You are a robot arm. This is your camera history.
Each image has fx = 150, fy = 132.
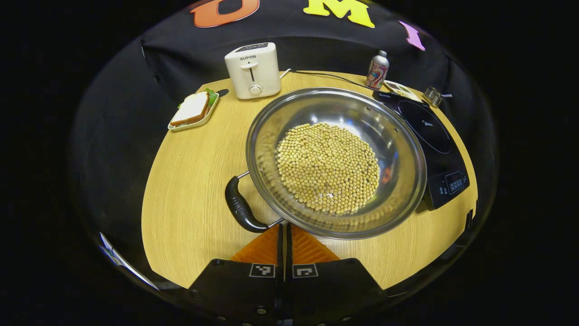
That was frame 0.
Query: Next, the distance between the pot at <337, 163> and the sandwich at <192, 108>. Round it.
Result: 15 inches.
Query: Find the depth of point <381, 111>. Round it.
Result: 8 inches.
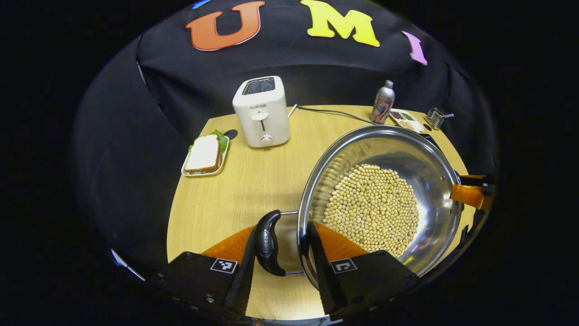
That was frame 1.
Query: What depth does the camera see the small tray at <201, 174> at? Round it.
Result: 13 inches.
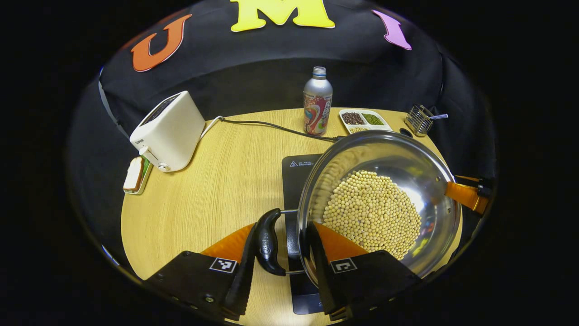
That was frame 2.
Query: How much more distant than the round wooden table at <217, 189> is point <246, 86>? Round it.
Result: 6 inches.
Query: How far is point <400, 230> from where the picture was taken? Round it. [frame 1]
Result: 6 inches.
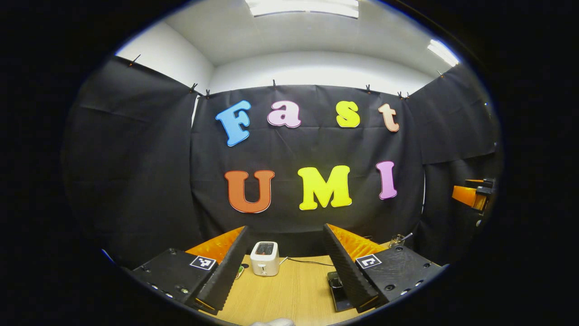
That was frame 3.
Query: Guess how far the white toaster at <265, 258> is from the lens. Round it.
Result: 20 inches.
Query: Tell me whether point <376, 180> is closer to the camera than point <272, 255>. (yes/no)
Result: No.
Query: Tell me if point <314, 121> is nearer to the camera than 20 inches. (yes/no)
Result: No.
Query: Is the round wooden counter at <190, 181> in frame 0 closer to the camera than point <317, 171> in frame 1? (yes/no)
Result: No.
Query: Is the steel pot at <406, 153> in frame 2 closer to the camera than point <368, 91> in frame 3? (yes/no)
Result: Yes.
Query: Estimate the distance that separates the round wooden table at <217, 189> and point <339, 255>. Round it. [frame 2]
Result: 11 inches.
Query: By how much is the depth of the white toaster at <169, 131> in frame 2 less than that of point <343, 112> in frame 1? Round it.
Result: 9 inches.
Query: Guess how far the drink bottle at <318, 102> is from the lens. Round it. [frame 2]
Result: 11 inches.
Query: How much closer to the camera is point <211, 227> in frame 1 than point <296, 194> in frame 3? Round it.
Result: 24 inches.
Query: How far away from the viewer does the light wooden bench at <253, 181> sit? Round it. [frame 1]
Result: 13 inches.
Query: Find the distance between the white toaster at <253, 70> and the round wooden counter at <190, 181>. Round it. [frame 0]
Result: 12 inches.
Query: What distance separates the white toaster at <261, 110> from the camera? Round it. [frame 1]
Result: 11 inches.
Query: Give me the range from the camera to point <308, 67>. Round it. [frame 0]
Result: 19 inches.
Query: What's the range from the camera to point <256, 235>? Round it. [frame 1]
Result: 5 inches.
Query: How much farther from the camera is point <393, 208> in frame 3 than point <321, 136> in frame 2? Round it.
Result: 17 inches.
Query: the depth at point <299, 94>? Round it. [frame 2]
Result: 19 inches.
